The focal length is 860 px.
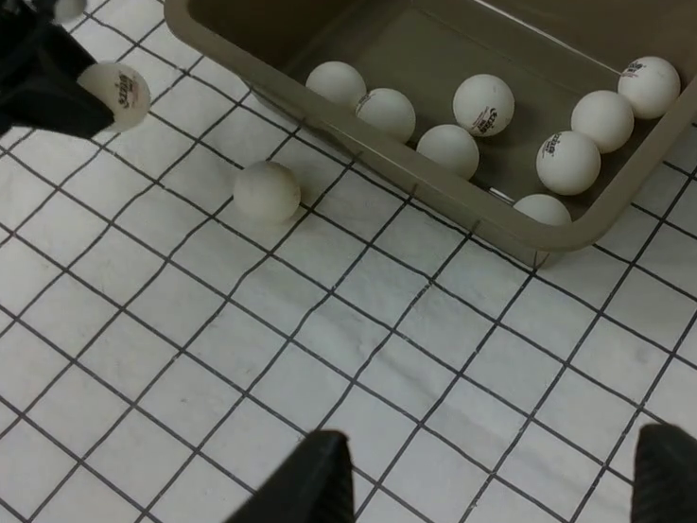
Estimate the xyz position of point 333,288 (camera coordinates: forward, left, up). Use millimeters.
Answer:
(536, 9, -17)

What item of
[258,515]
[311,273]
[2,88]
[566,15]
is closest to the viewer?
[258,515]

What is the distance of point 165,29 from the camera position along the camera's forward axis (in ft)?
2.193

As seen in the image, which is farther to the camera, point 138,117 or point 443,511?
point 138,117

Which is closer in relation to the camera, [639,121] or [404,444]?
[404,444]

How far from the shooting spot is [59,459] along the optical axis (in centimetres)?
50.3

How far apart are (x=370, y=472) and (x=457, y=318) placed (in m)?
0.105

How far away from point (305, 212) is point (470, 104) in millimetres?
129

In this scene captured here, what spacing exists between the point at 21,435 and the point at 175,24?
25.4 cm

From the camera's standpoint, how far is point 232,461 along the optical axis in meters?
0.489

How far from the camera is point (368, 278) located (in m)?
0.536

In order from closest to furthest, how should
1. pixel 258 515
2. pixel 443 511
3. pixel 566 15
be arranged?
pixel 258 515
pixel 443 511
pixel 566 15

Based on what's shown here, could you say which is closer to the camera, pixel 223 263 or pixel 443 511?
pixel 443 511

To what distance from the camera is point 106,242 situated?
1.883ft

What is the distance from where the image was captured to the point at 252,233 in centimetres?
56.4

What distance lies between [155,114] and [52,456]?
245 millimetres

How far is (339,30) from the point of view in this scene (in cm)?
63.6

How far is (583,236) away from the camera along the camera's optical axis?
426mm

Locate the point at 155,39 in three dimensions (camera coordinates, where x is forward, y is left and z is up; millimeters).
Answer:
(665, 141, 165)

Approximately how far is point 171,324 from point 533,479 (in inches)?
9.24

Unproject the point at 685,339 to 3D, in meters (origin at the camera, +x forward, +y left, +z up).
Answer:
(0.487, -0.198, -0.046)

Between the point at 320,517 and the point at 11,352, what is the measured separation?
0.487 metres

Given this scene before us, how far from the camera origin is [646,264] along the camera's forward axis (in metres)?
0.515
